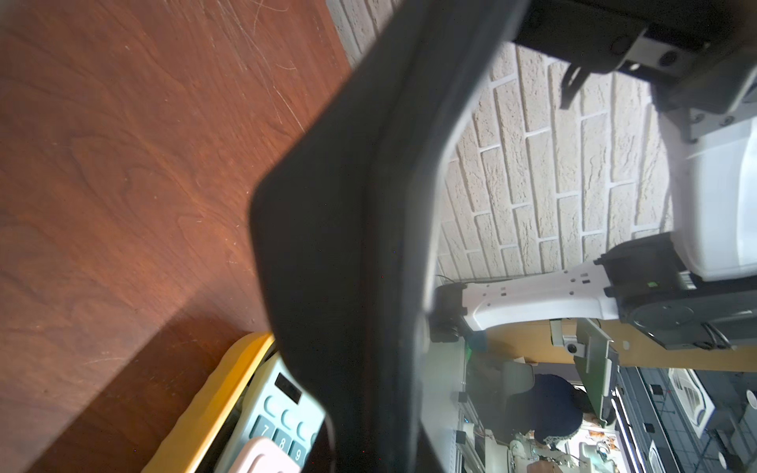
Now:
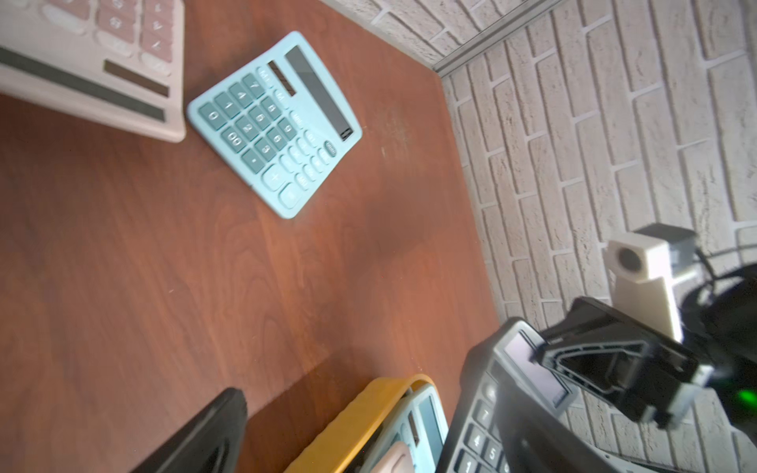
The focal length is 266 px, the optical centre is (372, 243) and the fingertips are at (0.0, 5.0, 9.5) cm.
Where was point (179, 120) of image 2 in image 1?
out of view
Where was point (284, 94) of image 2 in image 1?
out of view
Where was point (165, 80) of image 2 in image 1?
out of view
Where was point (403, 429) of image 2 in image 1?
[267, 406]
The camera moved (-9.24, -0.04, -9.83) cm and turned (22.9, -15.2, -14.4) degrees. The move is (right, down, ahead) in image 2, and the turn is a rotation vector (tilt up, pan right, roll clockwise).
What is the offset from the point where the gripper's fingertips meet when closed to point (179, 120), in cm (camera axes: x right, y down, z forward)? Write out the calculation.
In image 1: out of view, so can't triangulate
Estimated depth ~ 18.4 cm
Right of the camera ~ -13.4 cm
Down from the camera ~ -8.0 cm
Offset = (right, down, depth) - fingertips = (-13.4, -8.0, 18.4) - (0.0, 5.0, 9.5) = (-13.4, -13.0, 8.9) cm
If I closed now, would that point be between the fingertips? no
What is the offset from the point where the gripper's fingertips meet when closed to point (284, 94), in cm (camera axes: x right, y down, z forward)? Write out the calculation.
In image 1: out of view, so can't triangulate
Estimated depth ~ 26.5 cm
Right of the camera ~ -8.8 cm
Down from the camera ~ -14.0 cm
Offset = (right, down, depth) - fingertips = (-8.8, -14.0, 26.5) - (0.0, 5.0, 9.5) = (-8.8, -19.0, 17.0) cm
If I closed now, would that point be between the fingertips? no
